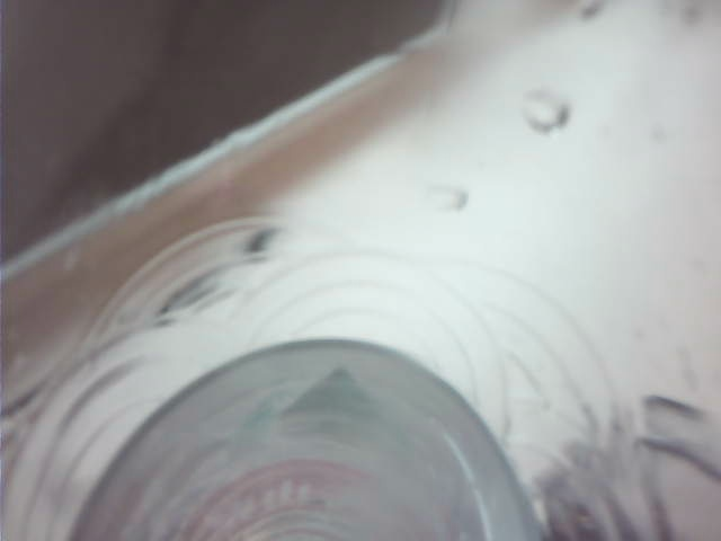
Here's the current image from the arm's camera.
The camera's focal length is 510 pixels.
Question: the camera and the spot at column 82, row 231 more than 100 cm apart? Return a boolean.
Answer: false

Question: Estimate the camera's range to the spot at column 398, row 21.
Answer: around 63.1 cm

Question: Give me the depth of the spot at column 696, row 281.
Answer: around 37.2 cm

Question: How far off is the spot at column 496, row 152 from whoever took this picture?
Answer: around 50.9 cm

